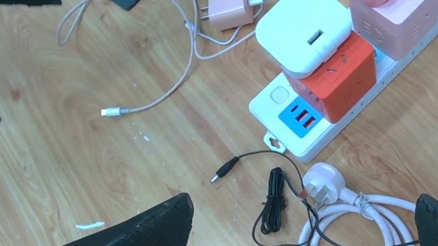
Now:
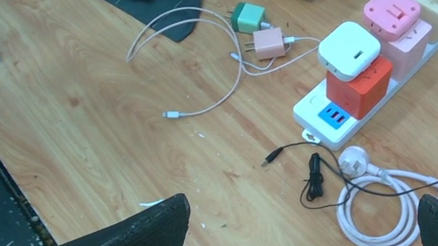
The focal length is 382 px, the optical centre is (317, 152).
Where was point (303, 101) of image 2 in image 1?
[261, 95]
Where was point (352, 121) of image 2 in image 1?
[325, 125]
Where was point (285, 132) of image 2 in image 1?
[244, 133]
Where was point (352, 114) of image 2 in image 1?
[324, 115]
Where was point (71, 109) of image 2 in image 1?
[12, 103]
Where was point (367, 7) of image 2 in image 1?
out of view
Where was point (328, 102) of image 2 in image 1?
[295, 96]
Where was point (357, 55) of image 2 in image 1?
[313, 38]
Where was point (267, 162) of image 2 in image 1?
[219, 177]
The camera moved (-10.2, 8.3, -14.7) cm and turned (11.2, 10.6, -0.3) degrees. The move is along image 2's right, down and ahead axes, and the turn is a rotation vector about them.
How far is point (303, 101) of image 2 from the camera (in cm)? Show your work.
Match in image 1: (261, 95)
Lens distortion: small
With the camera's turn undone = (261, 95) rotated by (-11.2, -10.6, 0.3) degrees = (187, 169)
Disparity in x = 187 − 303 = -116 px
Pixels from centre = 187 − 317 = -130 px
Depth = (focal length × move right − pixels from centre × move ahead) / disparity = (382 × (-10.2) − (-130) × (-14.7)) / (-116) = (-3896.4 − 1911) / (-116) = -5807.4 / (-116) = 50.1 cm
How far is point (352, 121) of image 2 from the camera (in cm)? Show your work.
Match in image 1: (325, 125)
Lens distortion: small
With the camera's turn undone = (325, 125) rotated by (-11.2, -10.6, 0.3) degrees = (253, 200)
Disparity in x = 253 − 352 = -99 px
Pixels from centre = 253 − 317 = -64 px
Depth = (focal length × move right − pixels from centre × move ahead) / disparity = (382 × (-10.2) − (-64) × (-14.7)) / (-99) = (-3896.4 − 940.8) / (-99) = -4837.2 / (-99) = 48.9 cm
